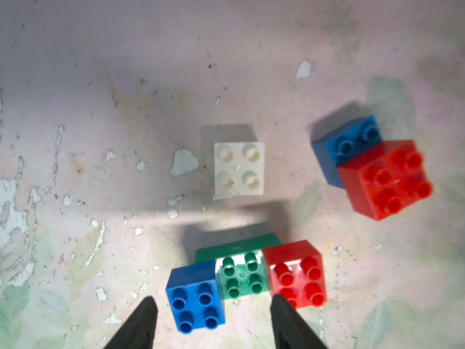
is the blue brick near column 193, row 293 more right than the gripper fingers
no
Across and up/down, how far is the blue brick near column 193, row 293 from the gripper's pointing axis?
0.012 m left, then 0.021 m down
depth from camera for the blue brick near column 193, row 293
0.121 m
